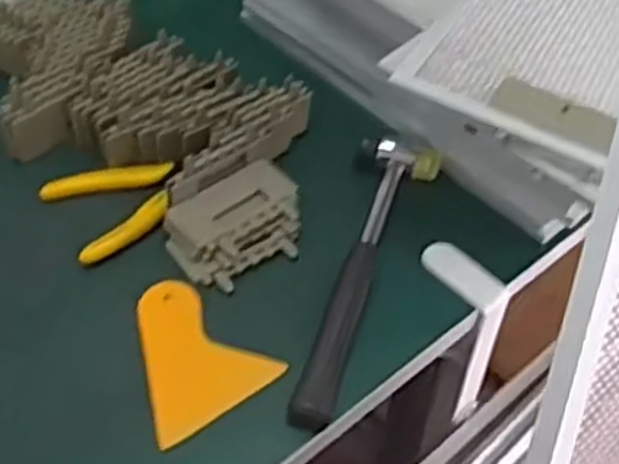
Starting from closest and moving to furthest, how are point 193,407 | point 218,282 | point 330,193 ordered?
point 193,407
point 218,282
point 330,193

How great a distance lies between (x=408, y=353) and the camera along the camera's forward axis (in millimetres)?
538

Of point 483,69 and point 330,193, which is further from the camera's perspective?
point 330,193

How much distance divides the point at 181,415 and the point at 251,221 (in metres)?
0.140

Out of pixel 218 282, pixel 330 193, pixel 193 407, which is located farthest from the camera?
pixel 330 193

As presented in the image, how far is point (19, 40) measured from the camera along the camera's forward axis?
65.9 centimetres

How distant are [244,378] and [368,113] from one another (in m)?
0.258

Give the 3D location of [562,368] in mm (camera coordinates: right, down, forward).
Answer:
(79, 43, 265)

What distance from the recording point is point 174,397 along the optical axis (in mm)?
505

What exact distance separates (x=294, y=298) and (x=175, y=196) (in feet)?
0.346

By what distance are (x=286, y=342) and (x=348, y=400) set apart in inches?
2.26

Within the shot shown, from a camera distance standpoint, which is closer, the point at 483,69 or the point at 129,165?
the point at 483,69

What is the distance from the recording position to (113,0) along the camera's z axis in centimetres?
67.2

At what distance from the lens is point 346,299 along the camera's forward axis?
0.543 m

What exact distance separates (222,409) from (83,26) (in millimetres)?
321

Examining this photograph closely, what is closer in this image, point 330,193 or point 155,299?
point 155,299

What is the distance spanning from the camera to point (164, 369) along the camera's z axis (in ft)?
1.695

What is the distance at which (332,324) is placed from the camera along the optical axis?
52.9 centimetres

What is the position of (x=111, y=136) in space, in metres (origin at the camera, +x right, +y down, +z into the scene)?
(-0.138, -0.067, 0.594)

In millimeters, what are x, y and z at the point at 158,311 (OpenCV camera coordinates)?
(-96, 50, 543)

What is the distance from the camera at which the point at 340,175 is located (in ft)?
2.081

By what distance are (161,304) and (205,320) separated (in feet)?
0.101

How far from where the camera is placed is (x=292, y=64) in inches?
27.66
